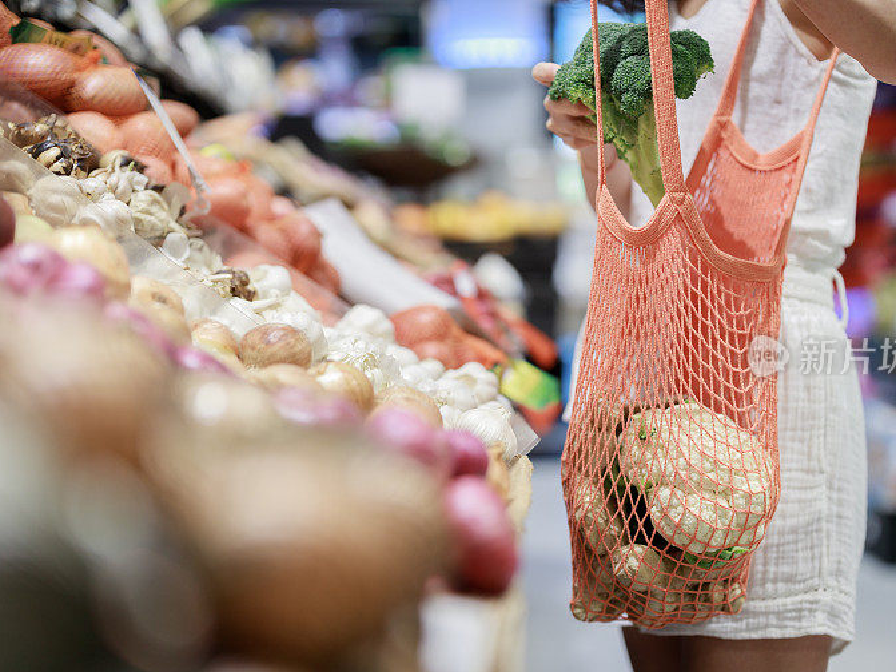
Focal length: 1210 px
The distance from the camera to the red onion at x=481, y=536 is 30.1 in.
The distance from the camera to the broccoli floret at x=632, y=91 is 46.4 in.
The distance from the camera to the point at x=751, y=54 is 50.5 in.
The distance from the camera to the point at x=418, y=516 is 26.2 in.
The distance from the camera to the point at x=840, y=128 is 50.6 in.
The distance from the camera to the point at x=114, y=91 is 54.9 in.
